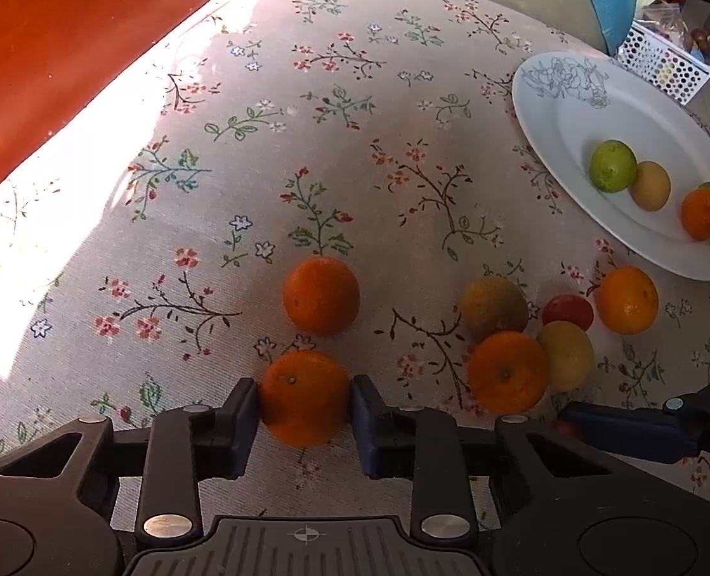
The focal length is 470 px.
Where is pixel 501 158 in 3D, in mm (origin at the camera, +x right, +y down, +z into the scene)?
(86, -74, 260)

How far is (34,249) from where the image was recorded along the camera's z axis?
0.187 m

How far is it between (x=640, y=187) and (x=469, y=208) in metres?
0.115

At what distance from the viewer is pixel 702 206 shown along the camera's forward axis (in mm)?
232

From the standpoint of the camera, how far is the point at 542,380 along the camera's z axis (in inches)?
6.59

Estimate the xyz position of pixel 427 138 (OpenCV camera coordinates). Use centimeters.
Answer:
(4.2, -8.4, 25.6)

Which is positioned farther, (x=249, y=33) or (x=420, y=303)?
(x=249, y=33)

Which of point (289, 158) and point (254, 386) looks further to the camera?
point (289, 158)

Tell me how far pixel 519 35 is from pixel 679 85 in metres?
1.062

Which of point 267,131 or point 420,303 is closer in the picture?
point 420,303

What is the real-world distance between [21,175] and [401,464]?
241 millimetres

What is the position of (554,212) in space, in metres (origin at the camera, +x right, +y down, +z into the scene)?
(0.112, -0.041, 0.244)

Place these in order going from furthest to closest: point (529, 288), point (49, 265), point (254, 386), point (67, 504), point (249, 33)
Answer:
point (249, 33)
point (529, 288)
point (49, 265)
point (254, 386)
point (67, 504)

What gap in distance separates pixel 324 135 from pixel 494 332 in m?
0.140

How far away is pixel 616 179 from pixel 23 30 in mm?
336

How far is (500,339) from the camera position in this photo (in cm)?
17.1

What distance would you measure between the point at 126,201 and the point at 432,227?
0.149 meters

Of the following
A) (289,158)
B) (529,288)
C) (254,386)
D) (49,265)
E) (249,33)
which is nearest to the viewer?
(254,386)

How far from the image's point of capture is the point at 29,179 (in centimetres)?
20.6

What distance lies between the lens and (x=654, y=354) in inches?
8.13

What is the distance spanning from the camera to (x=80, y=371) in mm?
163

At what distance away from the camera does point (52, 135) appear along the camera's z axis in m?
0.224

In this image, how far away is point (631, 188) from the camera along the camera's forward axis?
0.824 feet
